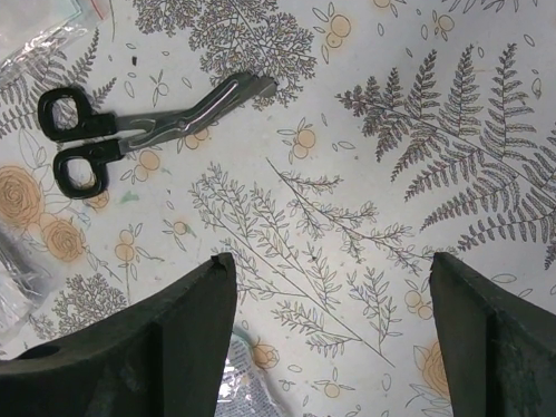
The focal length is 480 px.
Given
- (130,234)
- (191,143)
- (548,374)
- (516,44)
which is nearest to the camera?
(548,374)

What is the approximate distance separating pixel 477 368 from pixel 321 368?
20.1 cm

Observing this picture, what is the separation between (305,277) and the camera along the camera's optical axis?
0.908ft

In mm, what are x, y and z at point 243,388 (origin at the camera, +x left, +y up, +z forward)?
(20, -107, 292)

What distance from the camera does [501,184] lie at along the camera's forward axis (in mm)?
234

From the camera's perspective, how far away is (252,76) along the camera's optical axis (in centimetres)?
25.9

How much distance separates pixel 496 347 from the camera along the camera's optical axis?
0.084 m

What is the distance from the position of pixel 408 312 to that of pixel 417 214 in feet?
0.185

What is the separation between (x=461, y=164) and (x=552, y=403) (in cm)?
19.2

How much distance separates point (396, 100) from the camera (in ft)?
0.791

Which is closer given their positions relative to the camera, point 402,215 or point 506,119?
point 506,119

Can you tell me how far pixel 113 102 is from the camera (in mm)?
289

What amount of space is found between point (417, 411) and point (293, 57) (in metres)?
0.212

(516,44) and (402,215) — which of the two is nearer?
(516,44)

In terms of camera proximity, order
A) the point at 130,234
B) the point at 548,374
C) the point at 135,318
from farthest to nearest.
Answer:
the point at 130,234 → the point at 135,318 → the point at 548,374

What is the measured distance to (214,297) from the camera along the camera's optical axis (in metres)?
0.124

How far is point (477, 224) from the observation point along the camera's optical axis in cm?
24.2

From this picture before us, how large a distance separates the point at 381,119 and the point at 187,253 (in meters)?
0.139

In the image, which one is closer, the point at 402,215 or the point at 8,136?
the point at 402,215

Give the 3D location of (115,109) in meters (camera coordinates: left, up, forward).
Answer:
(0.093, 0.057, 0.289)

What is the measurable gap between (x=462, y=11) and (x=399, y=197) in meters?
0.097

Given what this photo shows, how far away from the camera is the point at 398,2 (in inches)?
9.09

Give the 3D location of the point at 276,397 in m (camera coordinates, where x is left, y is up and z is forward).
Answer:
(0.000, -0.116, 0.299)
